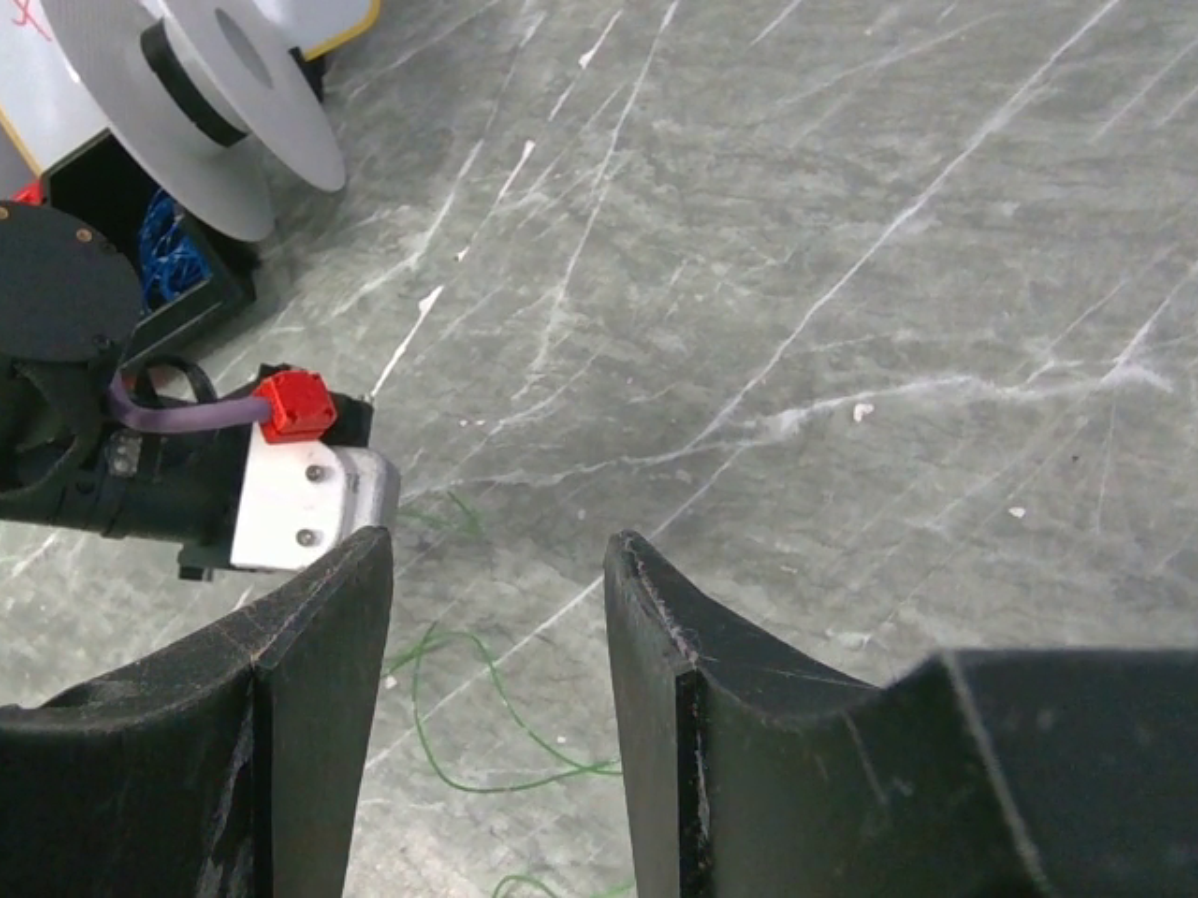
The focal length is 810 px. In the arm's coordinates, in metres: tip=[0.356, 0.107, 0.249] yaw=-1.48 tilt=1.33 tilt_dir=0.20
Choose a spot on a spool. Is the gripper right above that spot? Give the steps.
Spool: at (219, 47)
Going straight down, the gripper lands at: (736, 707)
Offset right in the image: about -0.231 m
Offset up in the image: about 0.355 m
Image right, in the arm's axes = (cos(yaw), sin(yaw)) = (cos(-1.48), sin(-1.48)) = (0.091, -0.996)
Image up, in the arm's axes = (-sin(yaw), cos(yaw)) = (0.996, 0.091)
Move = offset right * image right + offset up * image up = -0.231 * (0.091, -0.996) + 0.355 * (0.996, 0.091) = (0.333, 0.262) m
New position = tip + move = (0.356, 0.107) + (0.333, 0.262) = (0.689, 0.369) m
Length of the move = sqrt(0.333^2 + 0.262^2) = 0.424 m
Lined up (within 0.02 m)? 0.424 >= 0.02, so no
